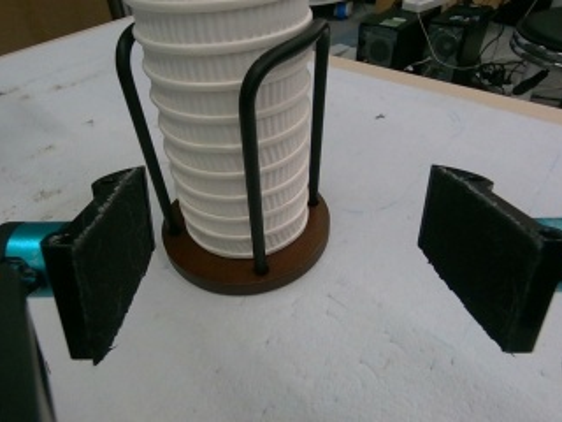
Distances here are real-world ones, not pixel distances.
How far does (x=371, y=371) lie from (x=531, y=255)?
4.96 inches

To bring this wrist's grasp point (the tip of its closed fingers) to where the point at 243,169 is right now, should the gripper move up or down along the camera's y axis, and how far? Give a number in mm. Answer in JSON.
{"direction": "up", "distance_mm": 26}

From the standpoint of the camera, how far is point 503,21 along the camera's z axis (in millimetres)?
2443

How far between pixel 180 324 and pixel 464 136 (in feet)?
0.90

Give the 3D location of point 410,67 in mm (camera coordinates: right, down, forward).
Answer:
(538, -601, 1635)

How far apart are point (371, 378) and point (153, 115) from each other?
1.046 ft

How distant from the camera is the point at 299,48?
0.476 ft

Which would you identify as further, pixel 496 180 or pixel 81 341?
pixel 496 180

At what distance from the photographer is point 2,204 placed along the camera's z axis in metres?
0.28

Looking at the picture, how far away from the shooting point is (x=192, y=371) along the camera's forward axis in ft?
0.59

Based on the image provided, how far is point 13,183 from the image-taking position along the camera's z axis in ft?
0.98

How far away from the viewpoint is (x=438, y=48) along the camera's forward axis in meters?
1.60

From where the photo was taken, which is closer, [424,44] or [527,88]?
[527,88]

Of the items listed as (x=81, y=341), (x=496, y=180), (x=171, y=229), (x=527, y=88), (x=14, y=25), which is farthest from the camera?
(x=14, y=25)

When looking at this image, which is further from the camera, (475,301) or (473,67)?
(473,67)

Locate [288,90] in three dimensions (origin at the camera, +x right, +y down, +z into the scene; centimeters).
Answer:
(0.3, -5.1, 16.3)

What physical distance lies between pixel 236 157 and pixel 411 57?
1662 millimetres

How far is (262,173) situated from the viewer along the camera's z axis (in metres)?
0.18

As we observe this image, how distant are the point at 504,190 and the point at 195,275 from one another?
0.22 m

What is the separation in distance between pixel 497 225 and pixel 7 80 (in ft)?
1.92

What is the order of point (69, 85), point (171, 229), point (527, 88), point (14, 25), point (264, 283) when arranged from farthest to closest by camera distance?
point (14, 25)
point (527, 88)
point (69, 85)
point (171, 229)
point (264, 283)

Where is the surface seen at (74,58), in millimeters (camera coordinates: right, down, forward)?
(-292, -215, 518)

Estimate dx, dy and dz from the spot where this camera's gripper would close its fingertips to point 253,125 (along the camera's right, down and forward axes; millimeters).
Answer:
(-12, -40, 36)

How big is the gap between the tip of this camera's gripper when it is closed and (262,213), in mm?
70

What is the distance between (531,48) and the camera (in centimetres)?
85.2

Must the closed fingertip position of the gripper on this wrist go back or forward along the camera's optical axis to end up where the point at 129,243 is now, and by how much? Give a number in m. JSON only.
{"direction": "back", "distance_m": 0.019}

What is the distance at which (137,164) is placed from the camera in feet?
1.03
